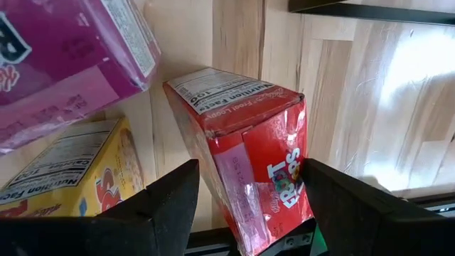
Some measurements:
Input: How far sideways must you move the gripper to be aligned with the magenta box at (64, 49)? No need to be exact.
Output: 6 centimeters left.
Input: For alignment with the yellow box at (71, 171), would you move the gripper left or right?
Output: Left.
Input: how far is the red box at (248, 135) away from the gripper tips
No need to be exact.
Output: 3 centimeters.
